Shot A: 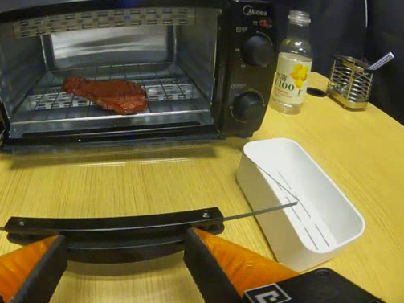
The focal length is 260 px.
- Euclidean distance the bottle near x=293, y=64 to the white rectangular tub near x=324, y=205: 25 centimetres.
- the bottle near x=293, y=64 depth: 36 centimetres.
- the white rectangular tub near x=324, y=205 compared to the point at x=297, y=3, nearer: The white rectangular tub near x=324, y=205.
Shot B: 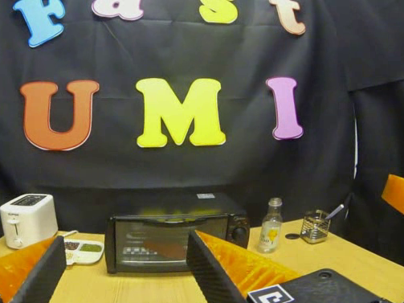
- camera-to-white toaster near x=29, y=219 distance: 57 centimetres.
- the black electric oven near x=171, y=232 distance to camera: 56 centimetres.
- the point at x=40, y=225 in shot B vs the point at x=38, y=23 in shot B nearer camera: The point at x=40, y=225 in shot B.
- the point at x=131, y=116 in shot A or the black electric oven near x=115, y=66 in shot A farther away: The black electric oven near x=115, y=66 in shot A.
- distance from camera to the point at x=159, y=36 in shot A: 43 centimetres.
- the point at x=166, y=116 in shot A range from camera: 28 centimetres.
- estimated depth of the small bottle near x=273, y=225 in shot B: 68 centimetres.
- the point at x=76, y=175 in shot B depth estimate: 85 centimetres.
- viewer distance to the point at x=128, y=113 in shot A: 27 centimetres.
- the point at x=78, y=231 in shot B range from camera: 85 centimetres.
